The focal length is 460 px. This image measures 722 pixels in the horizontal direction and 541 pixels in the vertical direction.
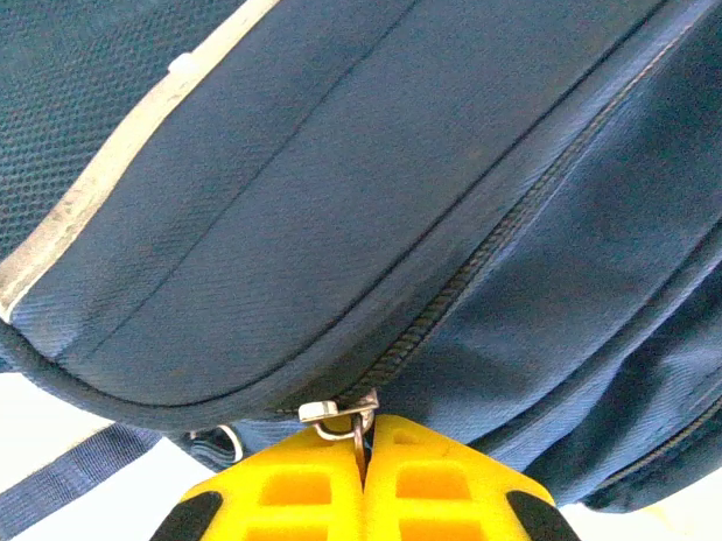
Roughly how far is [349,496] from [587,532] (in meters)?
0.190

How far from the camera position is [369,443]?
0.081 metres

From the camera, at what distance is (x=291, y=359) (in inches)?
3.03

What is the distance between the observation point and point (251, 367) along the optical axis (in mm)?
78

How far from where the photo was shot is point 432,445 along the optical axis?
77 mm

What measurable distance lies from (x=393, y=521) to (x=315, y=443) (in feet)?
0.082

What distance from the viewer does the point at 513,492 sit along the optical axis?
0.063 metres

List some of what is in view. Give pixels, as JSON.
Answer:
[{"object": "blue strap", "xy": [67, 485]}, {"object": "navy backpack", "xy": [393, 164]}, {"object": "zipper", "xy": [510, 223]}]

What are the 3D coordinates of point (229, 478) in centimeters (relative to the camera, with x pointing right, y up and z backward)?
(-2.0, -3.1, -6.8)

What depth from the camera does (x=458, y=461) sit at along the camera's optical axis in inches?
2.84

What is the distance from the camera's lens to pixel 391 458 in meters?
0.073

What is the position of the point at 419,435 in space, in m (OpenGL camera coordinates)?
(0.011, -0.030, -0.082)

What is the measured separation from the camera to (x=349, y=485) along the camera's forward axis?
0.066 metres
